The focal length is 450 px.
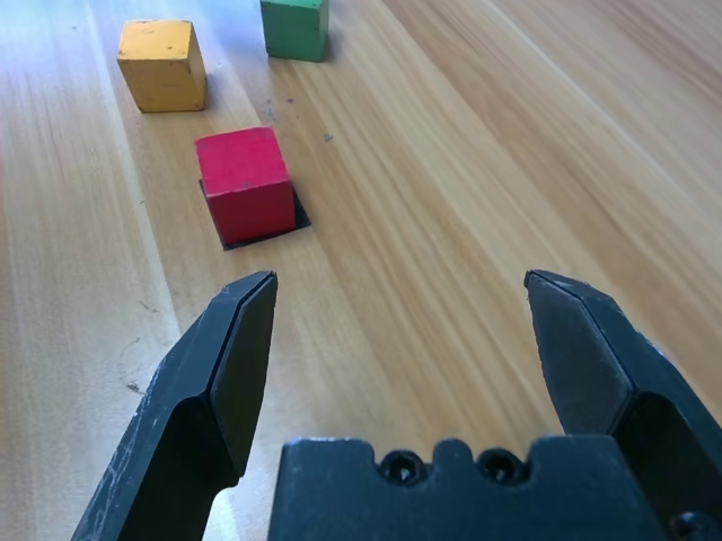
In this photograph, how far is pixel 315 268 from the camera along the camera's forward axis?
232mm

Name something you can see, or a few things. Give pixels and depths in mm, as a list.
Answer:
- red block (245, 182): 210 mm

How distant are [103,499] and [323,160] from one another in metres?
0.235

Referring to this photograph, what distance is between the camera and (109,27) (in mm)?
322

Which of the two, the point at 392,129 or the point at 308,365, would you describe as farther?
the point at 392,129

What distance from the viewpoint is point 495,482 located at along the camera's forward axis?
0.058m

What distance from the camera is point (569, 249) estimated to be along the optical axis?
24.9cm

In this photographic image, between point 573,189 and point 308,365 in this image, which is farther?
point 573,189

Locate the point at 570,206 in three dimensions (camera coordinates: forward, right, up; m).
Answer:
(0.266, 0.128, 0.039)

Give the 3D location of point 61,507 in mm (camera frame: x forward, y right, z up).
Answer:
(166, -112, -90)

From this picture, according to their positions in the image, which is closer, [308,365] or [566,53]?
[308,365]

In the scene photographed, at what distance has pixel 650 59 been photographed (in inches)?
13.91

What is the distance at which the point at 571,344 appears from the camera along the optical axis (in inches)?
3.88

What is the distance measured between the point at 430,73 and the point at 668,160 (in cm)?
17.2

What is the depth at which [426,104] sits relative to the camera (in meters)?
0.307

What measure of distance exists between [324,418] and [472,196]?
15.5cm

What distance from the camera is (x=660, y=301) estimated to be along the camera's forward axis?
23.4cm

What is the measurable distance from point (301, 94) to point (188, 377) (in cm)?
26.6
